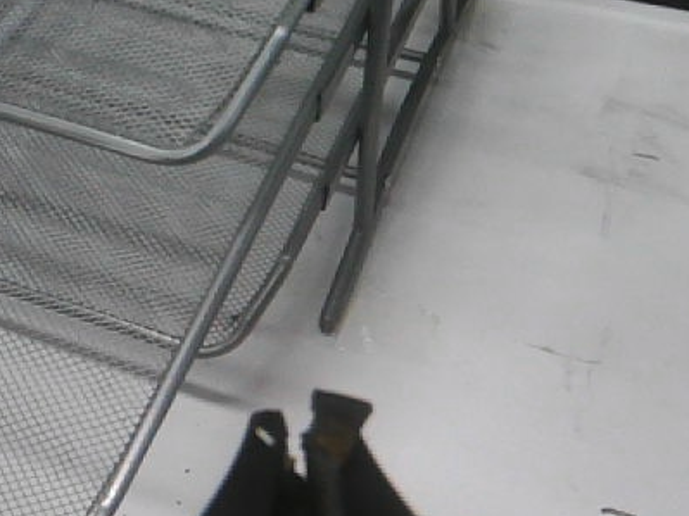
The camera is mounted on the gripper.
If you measured from the camera, would pixel (x=567, y=187) or pixel (x=277, y=463) be closer?
pixel (x=277, y=463)

Checking: how far is pixel (x=501, y=25) from my camera right now? In centimetres, please.
52.9

depth check: pixel (x=365, y=511) vs pixel (x=25, y=44), which is farther
pixel (x=25, y=44)

